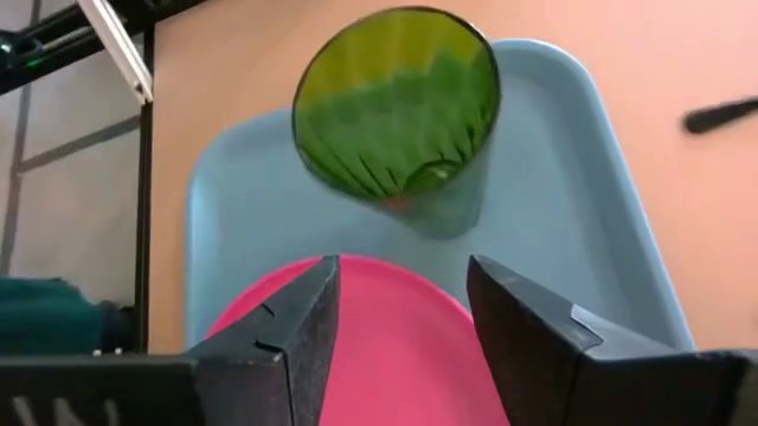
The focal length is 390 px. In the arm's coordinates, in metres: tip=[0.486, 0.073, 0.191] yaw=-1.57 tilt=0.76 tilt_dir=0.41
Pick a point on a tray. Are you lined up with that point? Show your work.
Tray: pixel (564, 230)
Spot straight below the gripper: (482, 316)
Gap right in the picture ≈ 0.062 m
Gap up in the picture ≈ 0.058 m
Picture right, in the arm's axes = (cos(yaw), sin(yaw)) = (cos(-1.57), sin(-1.57)) = (0.001, -1.000)
Picture up, in the arm's axes = (-sin(yaw), cos(yaw)) = (1.000, 0.001)
Move = gap right · picture right + gap up · picture up = 0.062 · (0.001, -1.000) + 0.058 · (1.000, 0.001) = (0.058, -0.062) m
Target = tip + move = (0.486, 0.073) + (0.058, -0.062) = (0.544, 0.011) m
Length of the move = √(0.058² + (-0.062)²) = 0.085 m
Lined up (within 0.02 m)? 0.085 ≥ 0.02, so no
